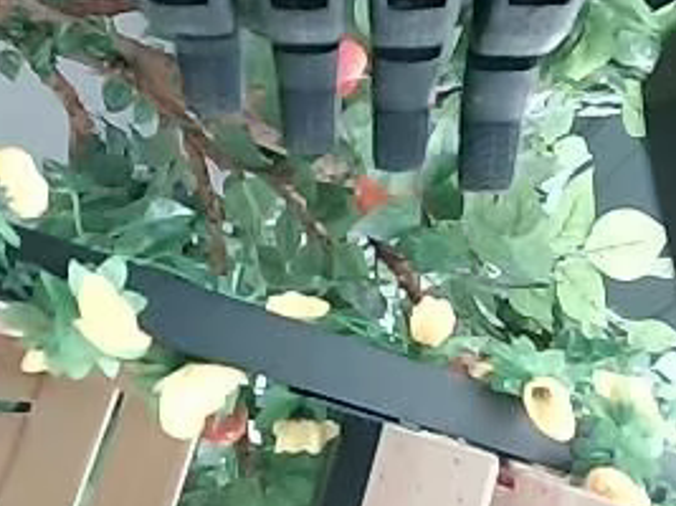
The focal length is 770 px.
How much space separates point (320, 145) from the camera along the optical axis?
17.6 cm

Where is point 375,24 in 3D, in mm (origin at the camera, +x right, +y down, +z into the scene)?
(7, -43, 142)

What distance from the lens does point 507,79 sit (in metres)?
0.146

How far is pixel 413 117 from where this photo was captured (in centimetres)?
16.7

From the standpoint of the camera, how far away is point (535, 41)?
128mm

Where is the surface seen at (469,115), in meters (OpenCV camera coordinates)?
(0.027, -0.029, 0.157)

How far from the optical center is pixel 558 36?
0.126 meters

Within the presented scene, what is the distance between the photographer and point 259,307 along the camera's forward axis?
368 mm

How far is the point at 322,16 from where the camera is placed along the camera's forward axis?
0.459 ft

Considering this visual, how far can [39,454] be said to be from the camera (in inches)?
22.92

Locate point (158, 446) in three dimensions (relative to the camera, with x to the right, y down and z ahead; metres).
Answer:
(-0.125, 0.133, 0.541)

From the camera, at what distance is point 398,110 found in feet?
0.541
